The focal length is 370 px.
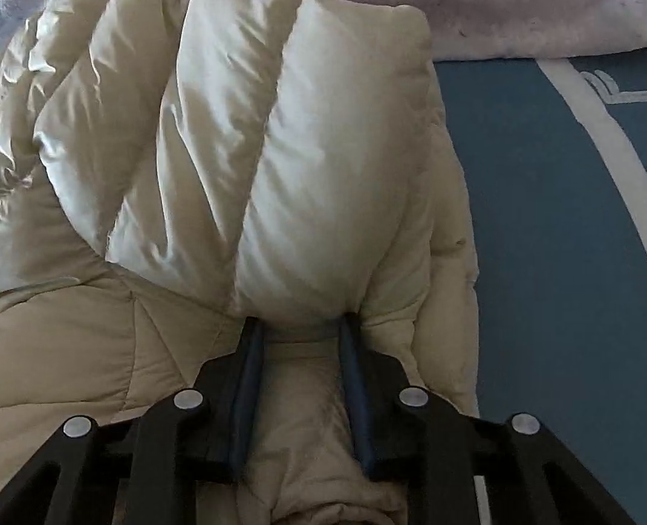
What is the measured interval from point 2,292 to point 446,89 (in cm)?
24.1

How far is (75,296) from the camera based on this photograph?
106 mm

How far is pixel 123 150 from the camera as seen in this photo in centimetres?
9.5

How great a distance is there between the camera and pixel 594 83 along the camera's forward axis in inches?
6.70

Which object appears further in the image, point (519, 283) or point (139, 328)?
point (519, 283)

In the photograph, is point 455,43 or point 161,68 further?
point 455,43

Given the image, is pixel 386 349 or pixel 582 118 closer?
pixel 386 349

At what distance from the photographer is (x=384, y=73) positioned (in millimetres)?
80

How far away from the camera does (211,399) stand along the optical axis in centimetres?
7.9

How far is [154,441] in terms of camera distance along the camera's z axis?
63mm

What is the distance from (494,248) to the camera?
150 mm

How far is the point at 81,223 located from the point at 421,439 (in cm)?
11.0

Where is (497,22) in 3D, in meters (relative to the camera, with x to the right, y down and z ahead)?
(0.109, -0.143, 0.175)

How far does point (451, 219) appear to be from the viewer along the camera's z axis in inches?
4.29

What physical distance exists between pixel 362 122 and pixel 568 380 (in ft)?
0.410

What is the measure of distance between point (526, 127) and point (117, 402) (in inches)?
8.56

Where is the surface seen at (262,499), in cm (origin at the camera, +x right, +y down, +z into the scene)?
(-1.3, 5.4, 7.2)

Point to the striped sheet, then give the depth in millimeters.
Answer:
(607,266), 132 millimeters
